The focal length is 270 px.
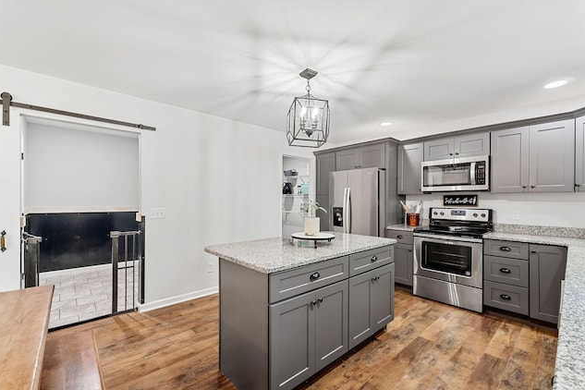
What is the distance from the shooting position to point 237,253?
1929mm

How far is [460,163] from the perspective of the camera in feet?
11.8

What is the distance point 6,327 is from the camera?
114cm

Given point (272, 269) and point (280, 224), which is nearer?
point (272, 269)

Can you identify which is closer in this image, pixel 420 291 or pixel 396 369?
pixel 396 369

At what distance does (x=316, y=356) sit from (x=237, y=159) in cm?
282

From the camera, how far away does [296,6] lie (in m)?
1.60

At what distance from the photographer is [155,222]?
3.22 m

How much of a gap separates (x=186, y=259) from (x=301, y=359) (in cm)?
221

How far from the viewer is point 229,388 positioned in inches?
74.2

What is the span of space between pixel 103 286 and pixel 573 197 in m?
6.19

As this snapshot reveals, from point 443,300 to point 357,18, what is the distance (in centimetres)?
330

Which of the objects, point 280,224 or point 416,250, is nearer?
point 416,250

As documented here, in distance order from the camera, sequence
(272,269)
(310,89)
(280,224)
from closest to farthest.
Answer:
(272,269)
(310,89)
(280,224)

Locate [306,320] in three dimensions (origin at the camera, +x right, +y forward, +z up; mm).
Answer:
(94, 1828, -845)

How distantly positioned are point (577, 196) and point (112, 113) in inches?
203

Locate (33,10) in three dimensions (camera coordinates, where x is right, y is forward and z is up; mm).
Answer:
(-1575, 1647, 1121)

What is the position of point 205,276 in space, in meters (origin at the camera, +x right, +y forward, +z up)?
(-1.17, 3.66, -1.11)

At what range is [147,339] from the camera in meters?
2.50

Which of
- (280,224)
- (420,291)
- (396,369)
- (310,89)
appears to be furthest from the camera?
(280,224)

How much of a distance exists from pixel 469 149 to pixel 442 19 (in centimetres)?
235

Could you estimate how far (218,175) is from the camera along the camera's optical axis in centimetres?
377

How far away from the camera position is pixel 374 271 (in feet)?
8.00
